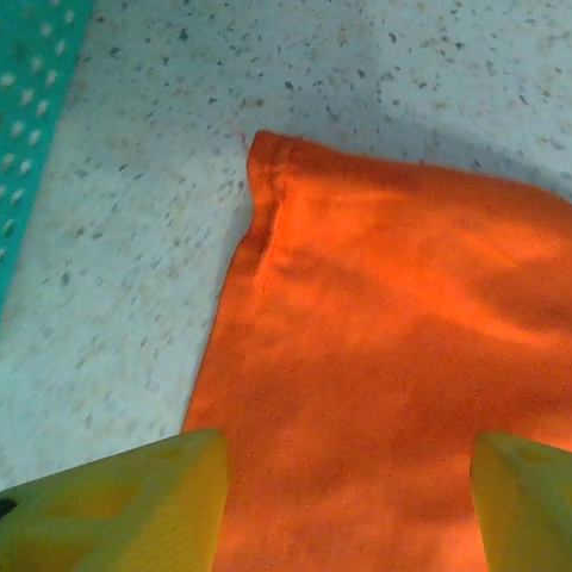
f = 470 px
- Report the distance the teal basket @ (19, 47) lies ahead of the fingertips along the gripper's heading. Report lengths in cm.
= 8.2
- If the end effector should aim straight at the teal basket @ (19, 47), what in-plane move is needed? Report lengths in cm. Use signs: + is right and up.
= [-9.6, 7.4]
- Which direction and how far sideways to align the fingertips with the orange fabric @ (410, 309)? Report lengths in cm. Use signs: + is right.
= 2.3
